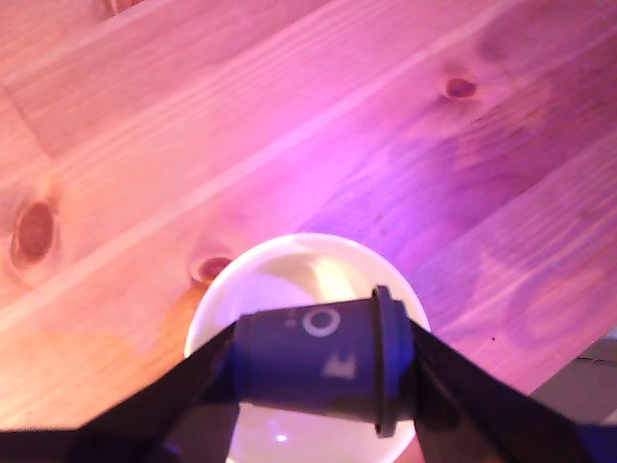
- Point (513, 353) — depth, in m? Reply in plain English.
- Point (513, 353) is at a depth of 0.260 m.
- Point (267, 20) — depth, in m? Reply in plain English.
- Point (267, 20) is at a depth of 0.253 m.
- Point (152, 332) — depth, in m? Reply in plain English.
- Point (152, 332) is at a depth of 0.233 m.
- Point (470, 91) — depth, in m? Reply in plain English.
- Point (470, 91) is at a depth of 0.268 m.
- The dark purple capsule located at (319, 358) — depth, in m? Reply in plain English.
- The dark purple capsule located at (319, 358) is at a depth of 0.105 m.
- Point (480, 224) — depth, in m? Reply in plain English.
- Point (480, 224) is at a depth of 0.263 m.
